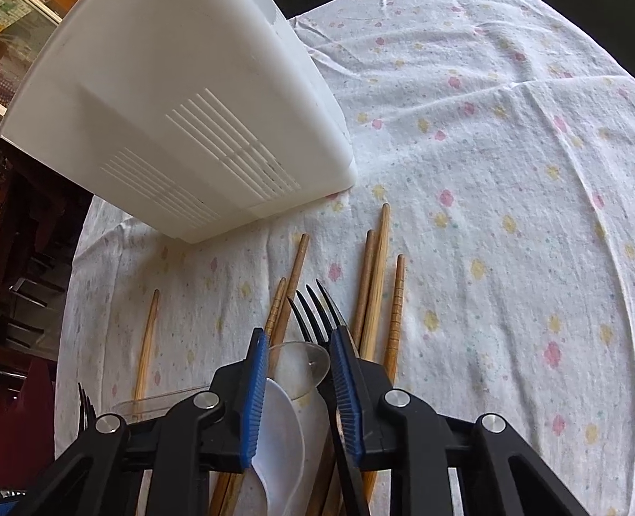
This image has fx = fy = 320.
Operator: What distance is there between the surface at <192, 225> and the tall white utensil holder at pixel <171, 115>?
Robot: Somewhere around 9.2 centimetres.
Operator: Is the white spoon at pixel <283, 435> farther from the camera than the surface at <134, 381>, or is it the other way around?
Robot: The surface at <134, 381>, it's more distant.
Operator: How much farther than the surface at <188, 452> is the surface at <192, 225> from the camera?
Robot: 13.7 centimetres farther.
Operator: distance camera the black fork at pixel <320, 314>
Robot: 15.7 centimetres or so.
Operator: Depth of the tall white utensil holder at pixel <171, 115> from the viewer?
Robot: Roughly 11.4 centimetres.
